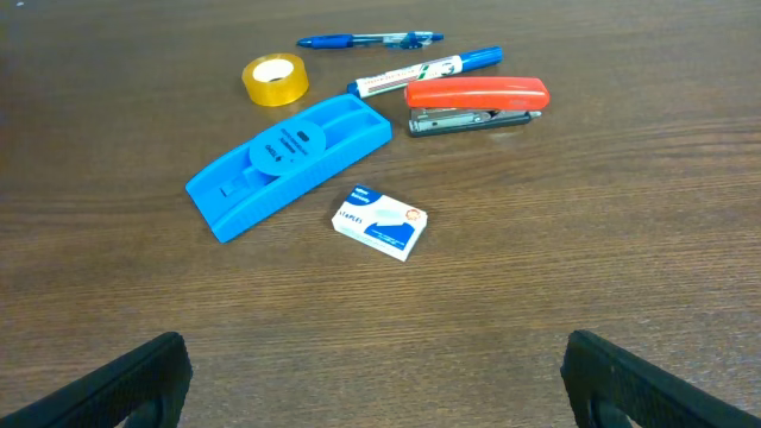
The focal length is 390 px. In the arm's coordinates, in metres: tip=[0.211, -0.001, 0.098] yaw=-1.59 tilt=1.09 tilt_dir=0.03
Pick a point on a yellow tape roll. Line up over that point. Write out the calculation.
Yellow tape roll: pixel (276, 81)
Spot straight below the gripper: (397, 422)
Offset right in the picture ≈ -0.097 m
Offset up in the picture ≈ 0.250 m
Picture right, in the arm's axes = (cos(yaw), sin(yaw)) = (cos(-1.59), sin(-1.59)) = (-0.019, -1.000)
Picture up, in the arm's axes = (-sin(yaw), cos(yaw)) = (1.000, -0.019)
Move = offset right × picture right + offset up × picture up = -0.097 × (-0.019, -1.000) + 0.250 × (1.000, -0.019) = (0.252, 0.092) m
Goal = tip + move = (0.211, -0.001) + (0.252, 0.092) = (0.463, 0.091) m
Distance to move = √(0.252² + 0.092²) = 0.268 m
Lined up already (within 0.02 m)? 0.268 ≥ 0.02, so no
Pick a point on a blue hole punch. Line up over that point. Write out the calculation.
Blue hole punch: pixel (255, 180)
Spot straight below the gripper: (397, 422)
Offset right in the picture ≈ -0.092 m
Offset up in the picture ≈ 0.140 m
Picture right, in the arm's axes = (cos(yaw), sin(yaw)) = (cos(-1.59), sin(-1.59)) = (-0.019, -1.000)
Picture up, in the arm's axes = (-sin(yaw), cos(yaw)) = (1.000, -0.019)
Move = offset right × picture right + offset up × picture up = -0.092 × (-0.019, -1.000) + 0.140 × (1.000, -0.019) = (0.142, 0.089) m
Goal = tip + move = (0.211, -0.001) + (0.142, 0.089) = (0.353, 0.088) m
Distance to move = √(0.142² + 0.089²) = 0.168 m
Lined up already (within 0.02 m)? 0.168 ≥ 0.02, so no
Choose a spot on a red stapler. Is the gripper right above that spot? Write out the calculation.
Red stapler: pixel (458, 105)
Spot straight below the gripper: (397, 422)
Offset right in the picture ≈ 0.047 m
Offset up in the picture ≈ 0.196 m
Picture right, in the arm's axes = (cos(yaw), sin(yaw)) = (cos(-1.59), sin(-1.59)) = (-0.019, -1.000)
Picture up, in the arm's axes = (-sin(yaw), cos(yaw)) = (1.000, -0.019)
Move = offset right × picture right + offset up × picture up = 0.047 × (-0.019, -1.000) + 0.196 × (1.000, -0.019) = (0.195, -0.051) m
Goal = tip + move = (0.211, -0.001) + (0.195, -0.051) = (0.406, -0.052) m
Distance to move = √(0.195² + (-0.051)²) = 0.202 m
Lined up (within 0.02 m)? 0.202 ≥ 0.02, so no
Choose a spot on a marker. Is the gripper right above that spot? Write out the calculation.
Marker: pixel (369, 87)
Spot straight below the gripper: (397, 422)
Offset right in the picture ≈ -0.019 m
Offset up in the picture ≈ 0.245 m
Picture right, in the arm's axes = (cos(yaw), sin(yaw)) = (cos(-1.59), sin(-1.59)) = (-0.019, -1.000)
Picture up, in the arm's axes = (-sin(yaw), cos(yaw)) = (1.000, -0.019)
Move = offset right × picture right + offset up × picture up = -0.019 × (-0.019, -1.000) + 0.245 × (1.000, -0.019) = (0.245, 0.014) m
Goal = tip + move = (0.211, -0.001) + (0.245, 0.014) = (0.456, 0.013) m
Distance to move = √(0.245² + 0.014²) = 0.245 m
Lined up (within 0.02 m)? 0.245 ≥ 0.02, so no
